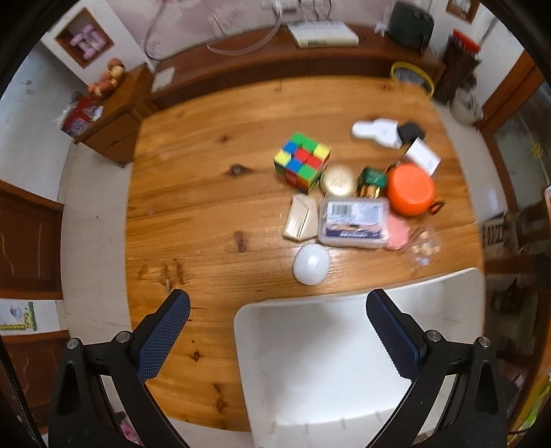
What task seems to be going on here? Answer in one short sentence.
The gripper seems to be picking up small objects from the table, perhaps to put them in the white container.
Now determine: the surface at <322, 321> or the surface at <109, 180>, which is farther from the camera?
The surface at <109, 180> is further away.
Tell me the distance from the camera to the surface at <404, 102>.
Maybe 30.9 cm.
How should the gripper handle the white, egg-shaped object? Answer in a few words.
Grip it gently around its sides.
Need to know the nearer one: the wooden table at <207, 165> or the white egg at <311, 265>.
The white egg is closer to the camera.
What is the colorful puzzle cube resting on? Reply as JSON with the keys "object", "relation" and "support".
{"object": "colorful puzzle cube", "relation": "on", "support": "wooden table"}
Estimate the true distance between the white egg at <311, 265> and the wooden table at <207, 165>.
About 22.6 cm apart.
